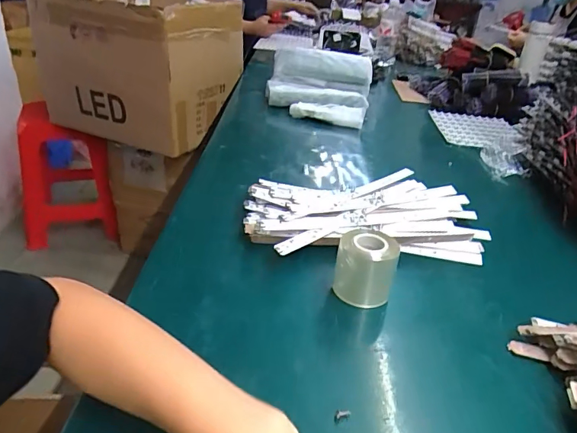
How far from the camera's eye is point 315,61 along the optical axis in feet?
3.997

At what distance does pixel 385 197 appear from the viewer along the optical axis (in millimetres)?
660

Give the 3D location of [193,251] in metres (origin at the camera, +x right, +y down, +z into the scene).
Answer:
(-0.112, 0.042, 0.534)

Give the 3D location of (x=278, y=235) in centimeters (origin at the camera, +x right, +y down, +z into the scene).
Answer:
(-1.2, 2.4, 56.5)

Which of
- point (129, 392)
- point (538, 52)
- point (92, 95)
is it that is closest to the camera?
point (129, 392)

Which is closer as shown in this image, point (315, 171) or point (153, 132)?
point (315, 171)

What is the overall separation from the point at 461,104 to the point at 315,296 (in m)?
1.011

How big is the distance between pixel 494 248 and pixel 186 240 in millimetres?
427

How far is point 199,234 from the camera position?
566 millimetres

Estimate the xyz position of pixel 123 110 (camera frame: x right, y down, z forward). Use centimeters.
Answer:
(-52.6, -34.0, 144.9)

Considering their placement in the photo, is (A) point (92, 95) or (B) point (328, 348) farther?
(A) point (92, 95)

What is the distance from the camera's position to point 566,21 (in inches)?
88.91

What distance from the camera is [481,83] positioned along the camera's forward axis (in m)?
1.221

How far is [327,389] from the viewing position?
1.290 feet

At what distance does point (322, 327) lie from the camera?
46.4 cm

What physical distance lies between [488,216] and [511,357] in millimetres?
320

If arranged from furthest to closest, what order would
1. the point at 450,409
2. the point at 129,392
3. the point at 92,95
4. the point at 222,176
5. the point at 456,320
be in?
the point at 92,95
the point at 222,176
the point at 456,320
the point at 450,409
the point at 129,392

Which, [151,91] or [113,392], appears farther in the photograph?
[151,91]

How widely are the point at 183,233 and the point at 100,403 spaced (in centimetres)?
26.8

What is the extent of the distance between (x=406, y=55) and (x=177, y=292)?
1.595 m

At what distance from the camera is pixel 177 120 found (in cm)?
143.4

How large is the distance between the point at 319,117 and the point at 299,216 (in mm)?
541

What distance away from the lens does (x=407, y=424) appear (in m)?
0.365
